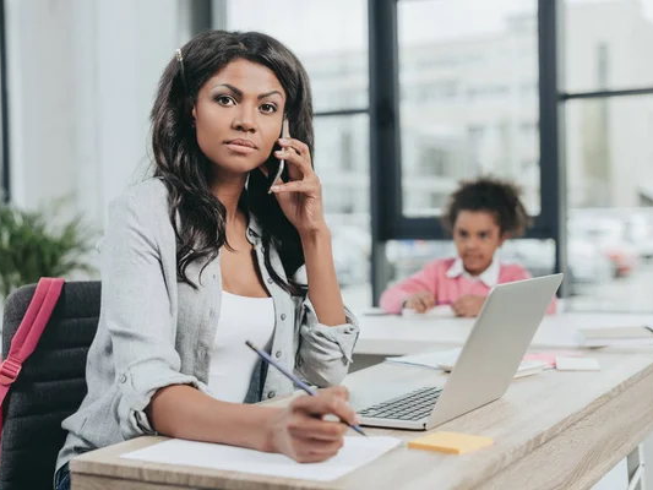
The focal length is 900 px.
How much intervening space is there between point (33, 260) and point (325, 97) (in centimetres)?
182

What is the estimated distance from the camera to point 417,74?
4661 mm

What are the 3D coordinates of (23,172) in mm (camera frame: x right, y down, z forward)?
(-1568, -378, 4646)

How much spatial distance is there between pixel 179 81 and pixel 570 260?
319 cm

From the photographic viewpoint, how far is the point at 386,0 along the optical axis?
469 centimetres

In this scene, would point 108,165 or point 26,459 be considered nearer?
point 26,459

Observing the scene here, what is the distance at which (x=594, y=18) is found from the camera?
4.28m

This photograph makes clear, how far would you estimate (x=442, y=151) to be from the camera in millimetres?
4604

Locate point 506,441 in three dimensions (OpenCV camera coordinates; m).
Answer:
(0.23, 0.26, 1.17)

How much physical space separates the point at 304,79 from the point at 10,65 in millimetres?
3522

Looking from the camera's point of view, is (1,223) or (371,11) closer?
(1,223)

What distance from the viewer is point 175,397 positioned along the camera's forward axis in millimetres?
1190

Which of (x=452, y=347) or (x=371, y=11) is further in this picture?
(x=371, y=11)

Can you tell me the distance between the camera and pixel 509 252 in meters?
4.41

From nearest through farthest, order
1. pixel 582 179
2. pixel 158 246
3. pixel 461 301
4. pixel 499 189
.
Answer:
pixel 158 246 < pixel 461 301 < pixel 499 189 < pixel 582 179

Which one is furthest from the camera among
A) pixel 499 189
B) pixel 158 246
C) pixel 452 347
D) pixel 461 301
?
pixel 499 189

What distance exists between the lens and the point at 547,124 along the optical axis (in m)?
4.32

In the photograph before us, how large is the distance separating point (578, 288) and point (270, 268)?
303 centimetres

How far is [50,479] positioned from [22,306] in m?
0.31

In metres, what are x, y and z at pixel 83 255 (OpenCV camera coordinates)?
(-1.25, 0.05, 4.62)

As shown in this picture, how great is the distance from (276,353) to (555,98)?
3142mm

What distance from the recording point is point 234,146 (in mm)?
1470

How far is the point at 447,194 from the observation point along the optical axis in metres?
4.55
